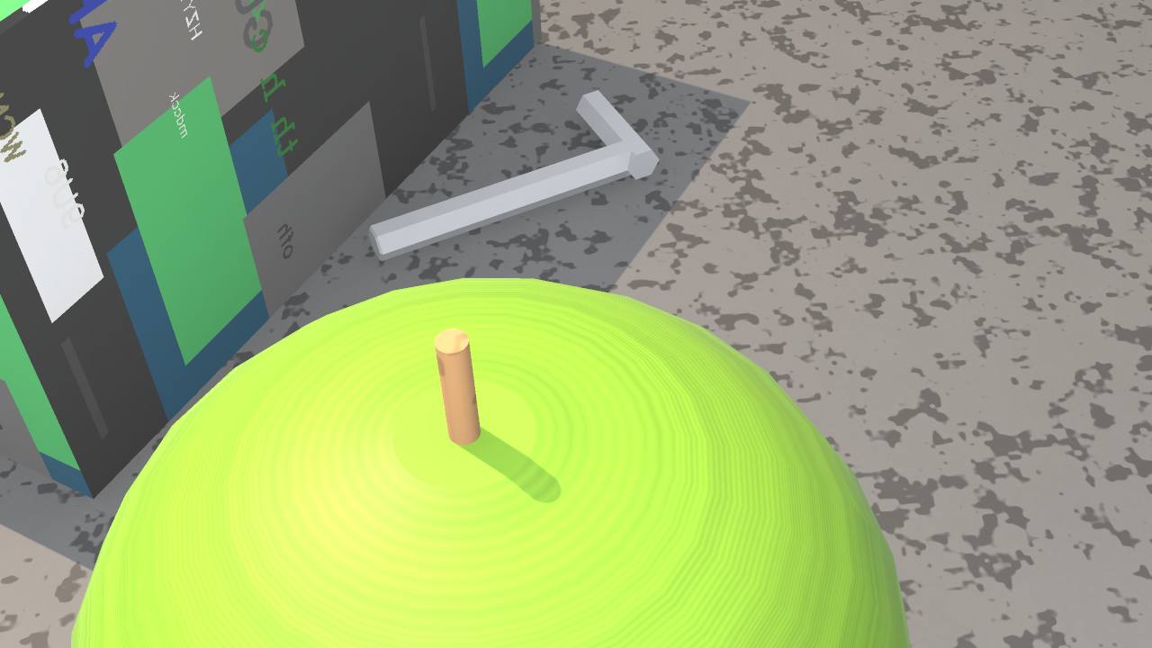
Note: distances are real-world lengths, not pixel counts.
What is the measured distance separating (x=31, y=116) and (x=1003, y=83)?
175mm

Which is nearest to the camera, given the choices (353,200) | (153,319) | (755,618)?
(755,618)

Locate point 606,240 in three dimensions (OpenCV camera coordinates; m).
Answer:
(0.005, -0.014, 0.231)

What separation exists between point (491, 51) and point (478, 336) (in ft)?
0.490

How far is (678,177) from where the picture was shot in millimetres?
242

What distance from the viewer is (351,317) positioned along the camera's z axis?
0.124 metres

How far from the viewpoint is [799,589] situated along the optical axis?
106 millimetres

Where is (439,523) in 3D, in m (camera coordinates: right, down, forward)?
(-0.010, 0.015, 0.101)

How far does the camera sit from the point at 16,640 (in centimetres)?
17.9

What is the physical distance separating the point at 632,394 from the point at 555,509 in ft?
0.045

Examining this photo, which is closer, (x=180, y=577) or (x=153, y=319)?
(x=180, y=577)

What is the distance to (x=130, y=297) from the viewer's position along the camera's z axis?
187 mm

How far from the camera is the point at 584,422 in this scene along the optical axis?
0.108 metres

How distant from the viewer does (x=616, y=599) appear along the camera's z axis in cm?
9.9

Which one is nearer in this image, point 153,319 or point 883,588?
point 883,588

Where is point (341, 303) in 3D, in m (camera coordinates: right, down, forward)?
(-0.038, -0.003, 0.222)

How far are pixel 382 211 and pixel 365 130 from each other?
0.056ft

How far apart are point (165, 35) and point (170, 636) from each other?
9.8cm

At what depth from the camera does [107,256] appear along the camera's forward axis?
0.181 meters

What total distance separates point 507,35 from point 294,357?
0.152m

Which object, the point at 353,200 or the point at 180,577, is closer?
the point at 180,577

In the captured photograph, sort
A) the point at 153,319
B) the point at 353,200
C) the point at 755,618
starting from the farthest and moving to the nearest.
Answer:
1. the point at 353,200
2. the point at 153,319
3. the point at 755,618

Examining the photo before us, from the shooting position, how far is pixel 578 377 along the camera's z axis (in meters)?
0.112
